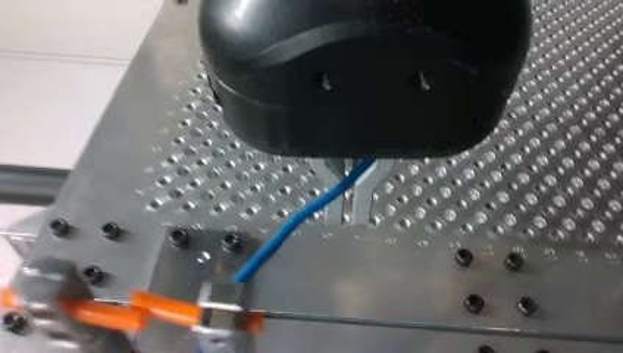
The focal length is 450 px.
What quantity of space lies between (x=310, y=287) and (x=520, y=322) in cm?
11.9

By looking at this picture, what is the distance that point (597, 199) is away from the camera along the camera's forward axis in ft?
1.04

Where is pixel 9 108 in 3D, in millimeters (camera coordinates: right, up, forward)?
(-952, 244, 1395)

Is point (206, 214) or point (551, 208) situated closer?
point (206, 214)

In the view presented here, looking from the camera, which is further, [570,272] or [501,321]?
[570,272]

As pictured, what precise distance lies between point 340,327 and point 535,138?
0.23 meters

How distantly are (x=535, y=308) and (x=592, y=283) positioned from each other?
0.161ft

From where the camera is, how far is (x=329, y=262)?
0.879 feet

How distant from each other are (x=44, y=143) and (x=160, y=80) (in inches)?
45.29

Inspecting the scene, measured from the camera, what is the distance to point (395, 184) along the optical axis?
0.31m

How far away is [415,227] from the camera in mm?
290

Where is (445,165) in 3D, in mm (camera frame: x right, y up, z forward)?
(96, 15, 330)

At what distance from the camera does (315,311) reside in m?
0.25

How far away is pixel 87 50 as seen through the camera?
1.55m

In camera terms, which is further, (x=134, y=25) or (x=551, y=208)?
(x=134, y=25)

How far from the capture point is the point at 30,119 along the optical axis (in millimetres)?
1371

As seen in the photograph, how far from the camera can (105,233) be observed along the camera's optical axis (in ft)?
0.87
